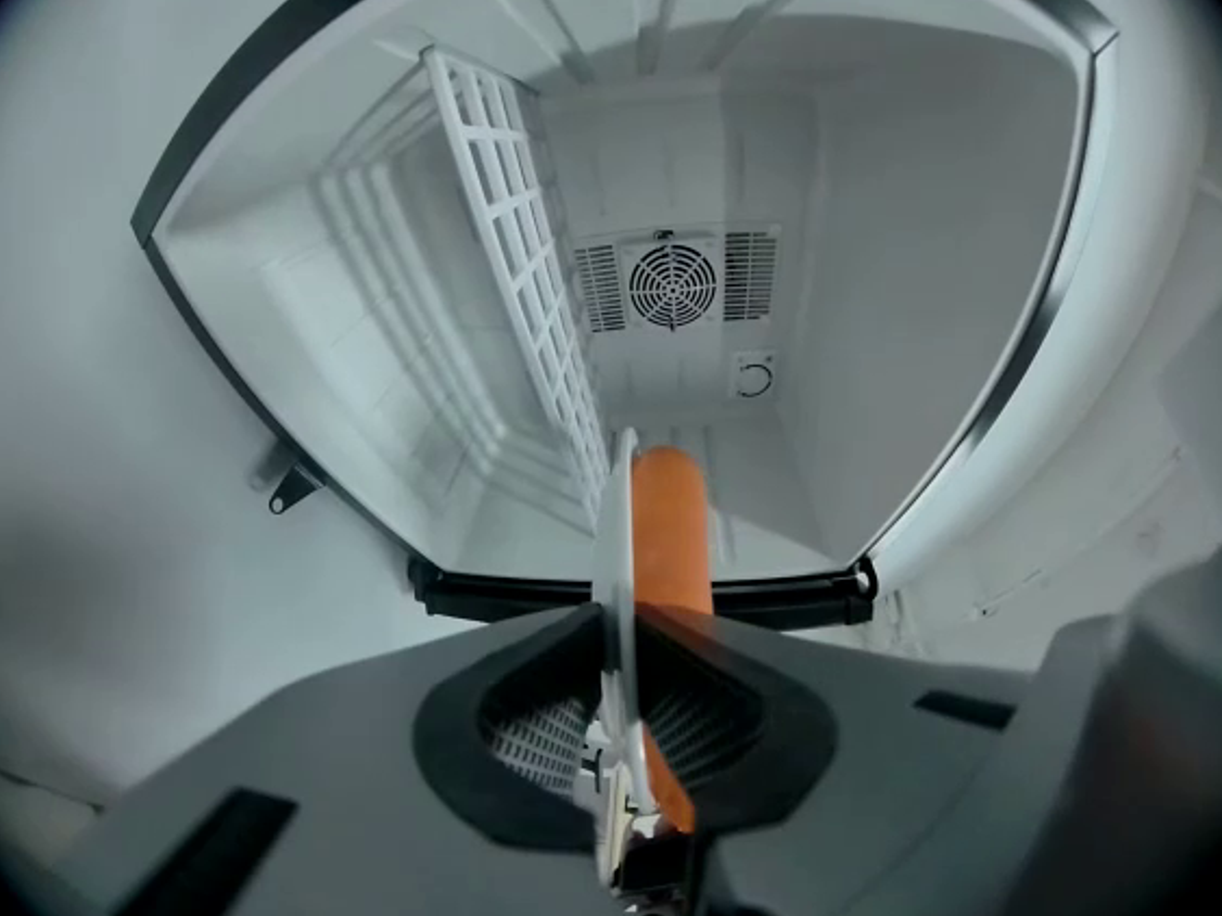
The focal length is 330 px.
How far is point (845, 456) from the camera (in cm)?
26.3
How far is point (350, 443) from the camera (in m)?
0.233
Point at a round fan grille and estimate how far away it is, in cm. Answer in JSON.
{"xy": [669, 285], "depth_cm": 31.0}
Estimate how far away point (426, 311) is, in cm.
31.4
